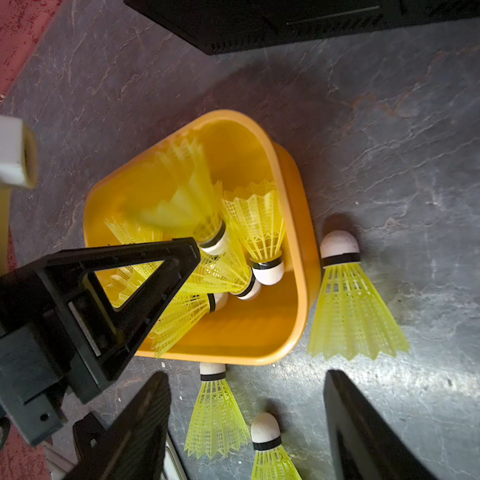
What is the forward (approach-axis) distance from the jaw tips to the orange-yellow plastic storage box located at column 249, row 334? Measure in metres. Round it. -> Around 0.10 m.
How far must the arm move sideways so the gripper is aligned with the shuttlecock located at column 356, row 327? Measure in metres. Round it. -> Right by 0.07 m.
Teleop check — nudging the hand 0.04 m forward, would it still be short of the shuttlecock located at column 356, row 327? -> Yep.
